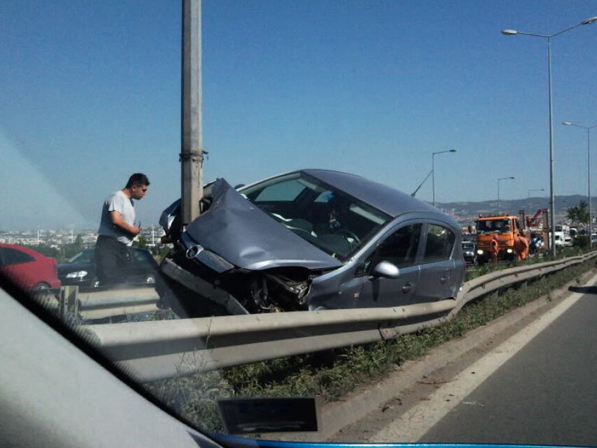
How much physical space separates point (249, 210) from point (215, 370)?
2.26 m

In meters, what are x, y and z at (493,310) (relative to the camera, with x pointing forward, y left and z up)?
(10.37, -3.10, -1.37)

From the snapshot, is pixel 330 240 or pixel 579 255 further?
pixel 579 255

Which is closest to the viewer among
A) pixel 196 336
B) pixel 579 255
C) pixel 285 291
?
pixel 196 336

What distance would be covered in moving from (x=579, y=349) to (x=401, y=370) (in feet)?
11.3

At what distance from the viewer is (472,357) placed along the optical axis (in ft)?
24.5

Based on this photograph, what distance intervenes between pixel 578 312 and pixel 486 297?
8.69 ft

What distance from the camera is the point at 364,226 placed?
6373 mm

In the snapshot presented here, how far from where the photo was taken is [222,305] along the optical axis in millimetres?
5183

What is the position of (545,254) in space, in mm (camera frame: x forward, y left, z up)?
(27080, -10279, -1264)

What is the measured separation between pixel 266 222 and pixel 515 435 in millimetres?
2690

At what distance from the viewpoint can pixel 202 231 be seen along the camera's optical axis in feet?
18.4

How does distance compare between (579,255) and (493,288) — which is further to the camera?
(579,255)

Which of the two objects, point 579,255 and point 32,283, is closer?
point 32,283

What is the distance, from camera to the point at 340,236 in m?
6.23

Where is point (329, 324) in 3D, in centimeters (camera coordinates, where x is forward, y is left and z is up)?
(495, -23, -75)

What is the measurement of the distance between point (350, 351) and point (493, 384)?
1.42 m

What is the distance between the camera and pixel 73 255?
3674 mm

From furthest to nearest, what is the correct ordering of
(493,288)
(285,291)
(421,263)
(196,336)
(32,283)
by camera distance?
(493,288)
(421,263)
(285,291)
(196,336)
(32,283)

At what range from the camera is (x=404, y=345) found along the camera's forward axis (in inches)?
258

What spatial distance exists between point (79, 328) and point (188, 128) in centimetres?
375

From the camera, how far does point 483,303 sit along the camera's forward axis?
10.7 m

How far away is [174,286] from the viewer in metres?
5.57
